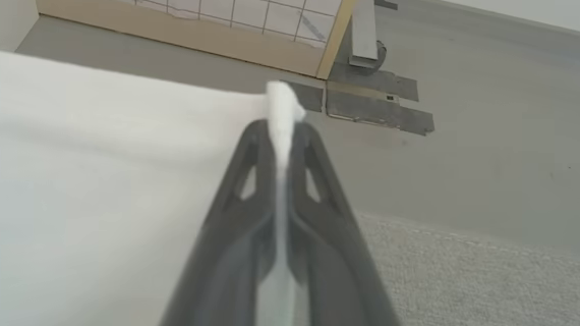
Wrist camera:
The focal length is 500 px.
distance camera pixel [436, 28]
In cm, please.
92.8

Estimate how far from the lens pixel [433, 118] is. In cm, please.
80.6

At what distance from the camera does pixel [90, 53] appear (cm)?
74.7

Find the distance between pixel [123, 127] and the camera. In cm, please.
19.1

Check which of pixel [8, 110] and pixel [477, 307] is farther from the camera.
pixel [477, 307]

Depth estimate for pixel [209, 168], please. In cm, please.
18.4

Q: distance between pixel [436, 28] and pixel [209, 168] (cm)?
84.2

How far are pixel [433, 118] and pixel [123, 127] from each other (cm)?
68.4

